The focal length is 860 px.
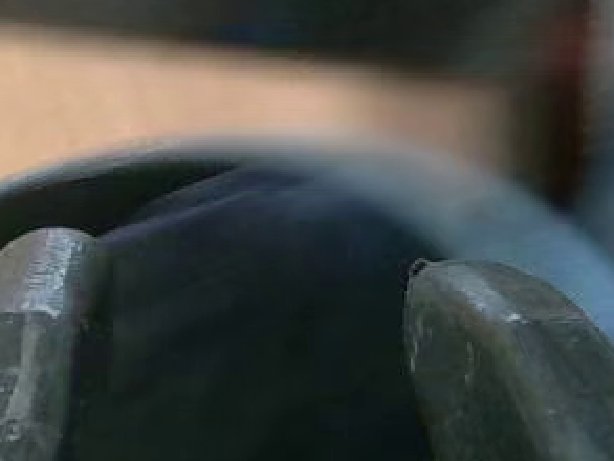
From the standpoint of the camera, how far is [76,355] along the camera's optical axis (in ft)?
0.231

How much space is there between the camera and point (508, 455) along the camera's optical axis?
7.4 cm

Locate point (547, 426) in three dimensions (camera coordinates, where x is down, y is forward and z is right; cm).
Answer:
(1.5, 6.9, 1.8)

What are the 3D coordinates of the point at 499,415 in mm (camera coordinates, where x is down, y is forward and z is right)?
(16, 76, 16)

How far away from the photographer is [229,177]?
26.1 centimetres

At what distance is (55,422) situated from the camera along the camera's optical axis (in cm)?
6.2

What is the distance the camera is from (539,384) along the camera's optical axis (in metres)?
0.072

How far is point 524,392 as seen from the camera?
0.237 ft

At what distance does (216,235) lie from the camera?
0.233m

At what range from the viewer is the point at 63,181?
1.044 ft

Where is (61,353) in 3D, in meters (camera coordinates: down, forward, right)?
(0.010, 0.069, -0.020)

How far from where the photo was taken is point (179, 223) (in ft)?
0.755
